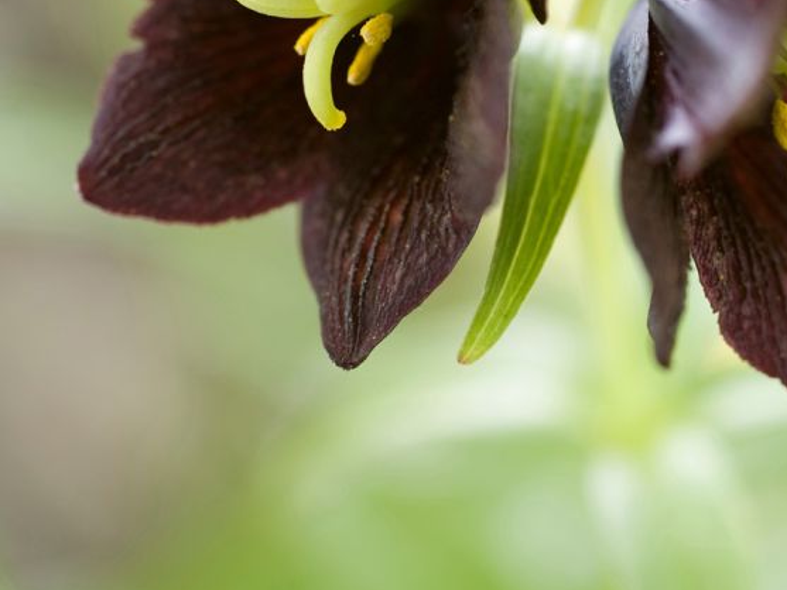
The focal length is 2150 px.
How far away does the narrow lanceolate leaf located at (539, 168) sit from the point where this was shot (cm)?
12 cm
